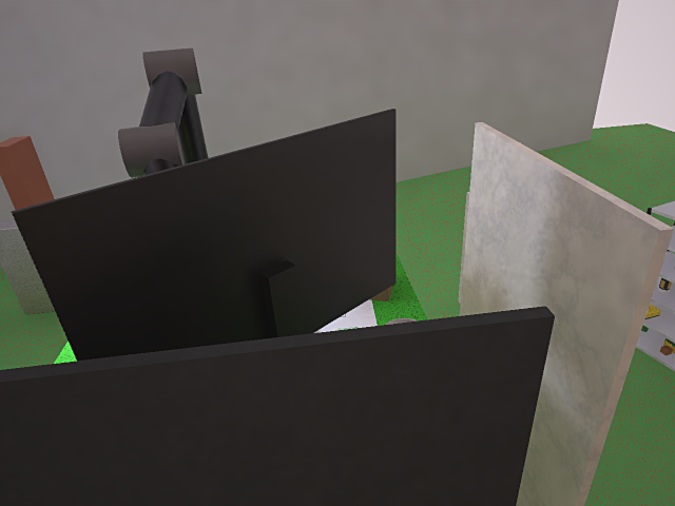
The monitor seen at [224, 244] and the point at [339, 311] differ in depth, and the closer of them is the monitor seen at [224, 244].
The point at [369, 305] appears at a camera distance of 111 cm.
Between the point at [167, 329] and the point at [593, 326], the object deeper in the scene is the point at [593, 326].
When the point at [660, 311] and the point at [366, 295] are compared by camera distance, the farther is the point at [660, 311].
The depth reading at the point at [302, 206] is 75 cm.
